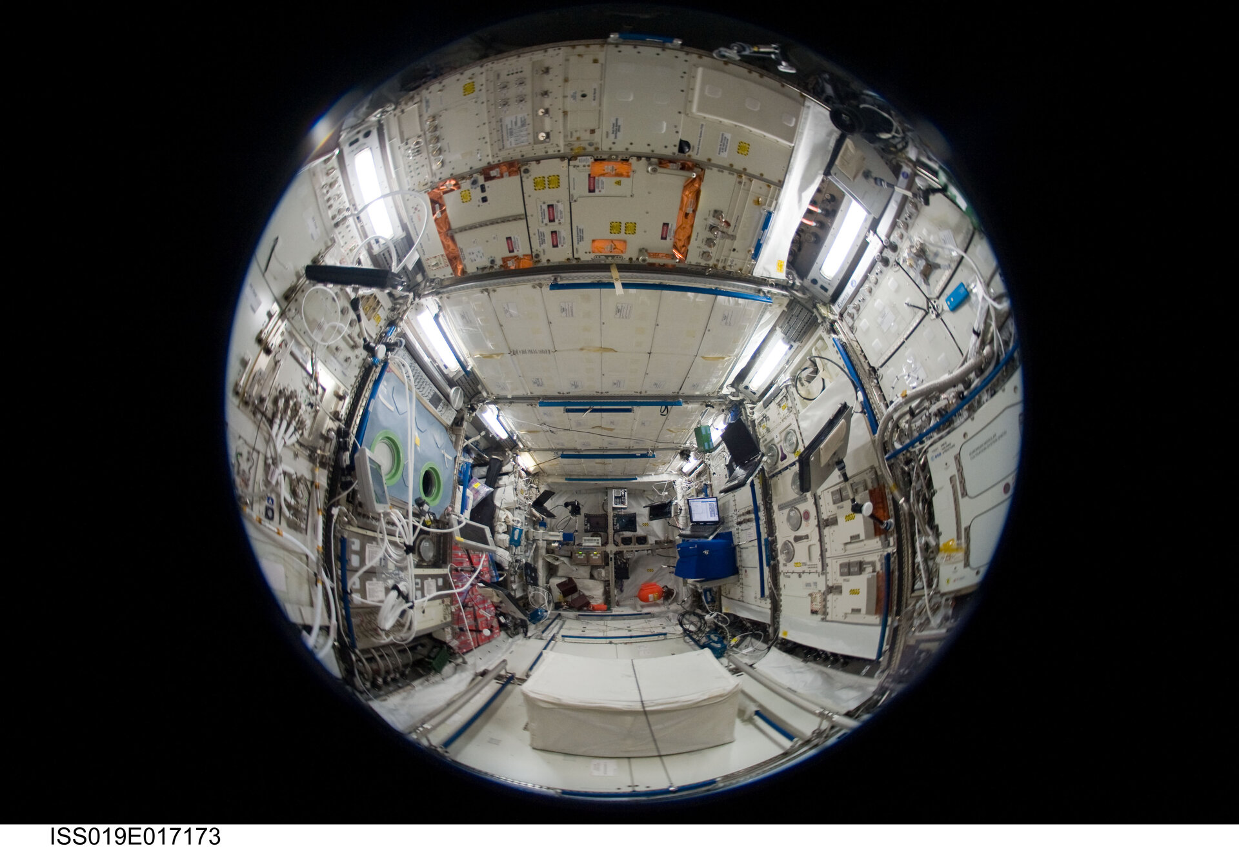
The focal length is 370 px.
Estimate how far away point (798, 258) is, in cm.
188.4
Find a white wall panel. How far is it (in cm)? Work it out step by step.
Pixel: (643, 98)
Edges: (638, 150), (648, 46)
Apparent span = sqrt((648 - 638)^2 + (150 - 46)^2) = 104 px
Actual span: about 43.6 cm
Distance = focal length * actual span / apparent span = 370 * 43.6 / 104 = 155.1 cm
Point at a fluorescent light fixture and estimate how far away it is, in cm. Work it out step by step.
Pixel: (372, 192)
Edges: (362, 148), (384, 237)
Apparent span = sqrt((384 - 362)^2 + (237 - 148)^2) = 92 px
Actual span: about 39.4 cm
Distance = focal length * actual span / apparent span = 370 * 39.4 / 92 = 158.5 cm
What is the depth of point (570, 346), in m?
1.953
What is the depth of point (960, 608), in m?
1.576
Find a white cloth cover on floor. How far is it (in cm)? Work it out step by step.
Pixel: (617, 710)
Edges: (526, 706), (739, 703)
Apparent span = sqrt((739 - 526)^2 + (706 - 703)^2) = 213 px
Actual span: about 96.8 cm
Distance = focal length * actual span / apparent span = 370 * 96.8 / 213 = 168.2 cm
